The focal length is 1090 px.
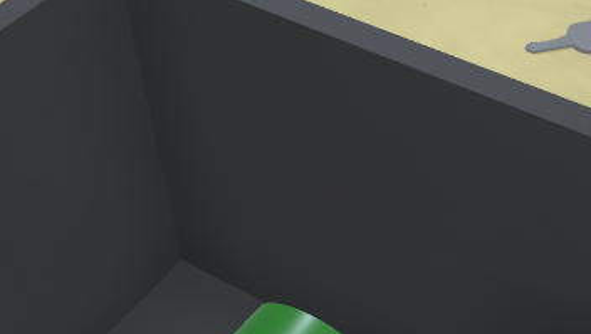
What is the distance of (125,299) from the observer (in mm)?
481

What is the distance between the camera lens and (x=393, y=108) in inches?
13.78

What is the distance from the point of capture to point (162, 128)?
0.445 meters

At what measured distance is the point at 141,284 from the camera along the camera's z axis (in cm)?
48.7

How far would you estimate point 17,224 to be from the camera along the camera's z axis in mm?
405
